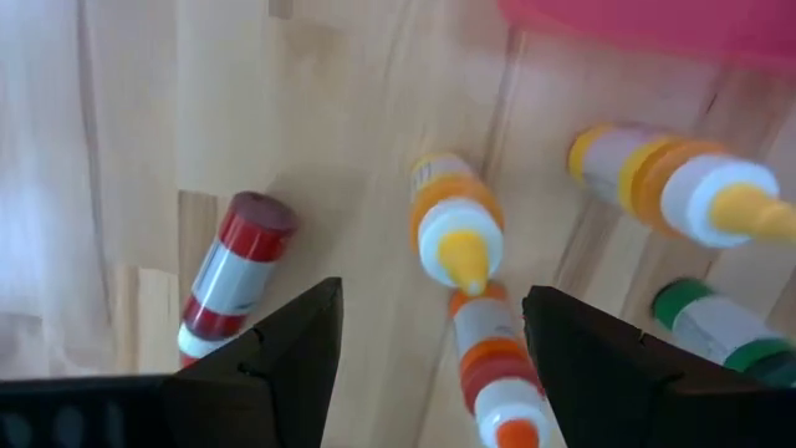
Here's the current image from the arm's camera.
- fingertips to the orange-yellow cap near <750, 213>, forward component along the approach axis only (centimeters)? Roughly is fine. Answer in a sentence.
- Projected onto the approach axis, the distance from the fingertips to the orange-yellow cap near <750, 213> comes to 1 centimeter.
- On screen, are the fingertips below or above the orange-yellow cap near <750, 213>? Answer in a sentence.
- The fingertips appear below the orange-yellow cap near <750, 213> in the image.
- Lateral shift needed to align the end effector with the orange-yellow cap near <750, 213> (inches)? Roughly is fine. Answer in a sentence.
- Measured left/right from the fingertips, the orange-yellow cap near <750, 213> sits 3 inches to the right.
